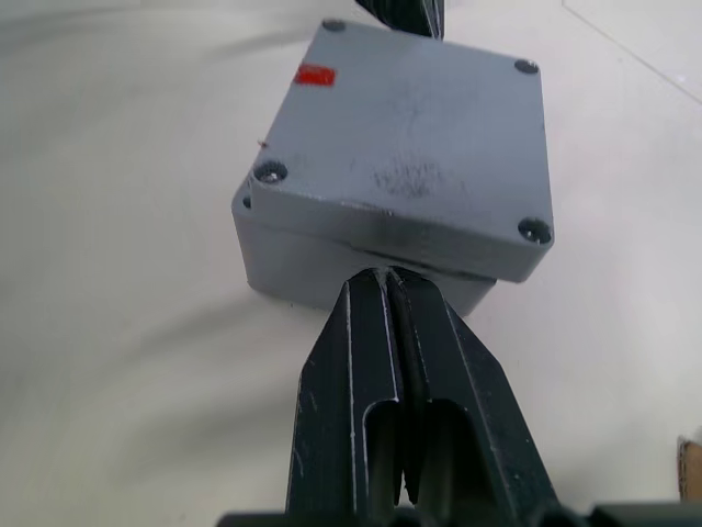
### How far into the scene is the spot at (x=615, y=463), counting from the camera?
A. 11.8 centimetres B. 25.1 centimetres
A

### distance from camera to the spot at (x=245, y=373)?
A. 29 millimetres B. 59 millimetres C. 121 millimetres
C

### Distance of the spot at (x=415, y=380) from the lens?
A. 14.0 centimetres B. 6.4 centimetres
B

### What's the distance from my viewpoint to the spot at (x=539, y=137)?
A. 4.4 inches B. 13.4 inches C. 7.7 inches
A

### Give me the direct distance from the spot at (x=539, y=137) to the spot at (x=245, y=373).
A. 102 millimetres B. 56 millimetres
A

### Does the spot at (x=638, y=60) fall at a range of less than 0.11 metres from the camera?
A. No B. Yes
A

